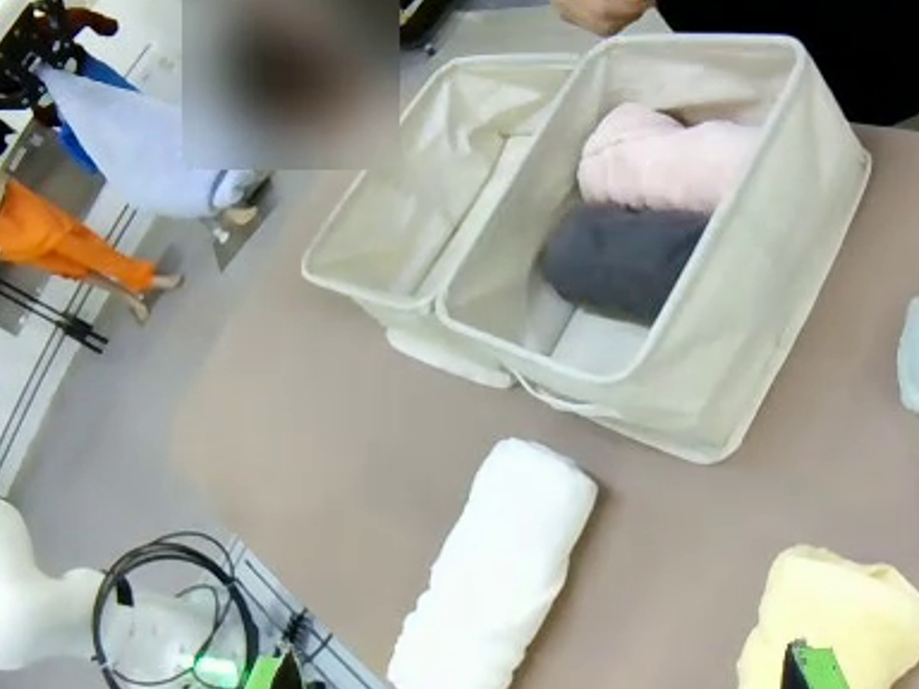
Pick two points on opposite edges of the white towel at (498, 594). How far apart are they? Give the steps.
True span ≈ 9.4 cm
Edges: (433, 563), (545, 617)
Span in pixels = √((545 - 433)² + (617 - 563)²) = 124 px
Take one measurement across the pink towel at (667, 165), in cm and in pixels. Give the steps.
True span ≈ 6.6 cm
Edges: (663, 207), (672, 119)
Span in pixels = √((672 - 663)² + (207 - 119)²) = 88 px
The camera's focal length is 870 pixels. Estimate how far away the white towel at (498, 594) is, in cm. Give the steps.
Depth = focal length × true span / span in pixels = 870 × 9.4 / 124 = 66.0 cm
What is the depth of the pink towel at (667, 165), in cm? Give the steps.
Depth = focal length × true span / span in pixels = 870 × 6.6 / 88 = 65.2 cm
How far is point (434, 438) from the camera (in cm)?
80.6
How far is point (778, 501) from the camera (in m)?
0.576
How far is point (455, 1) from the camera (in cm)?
313.4
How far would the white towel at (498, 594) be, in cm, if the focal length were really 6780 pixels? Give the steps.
Depth = focal length × true span / span in pixels = 6780 × 9.4 / 124 = 514.0 cm
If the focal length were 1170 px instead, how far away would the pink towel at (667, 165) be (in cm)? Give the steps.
Depth = focal length × true span / span in pixels = 1170 × 6.6 / 88 = 87.8 cm
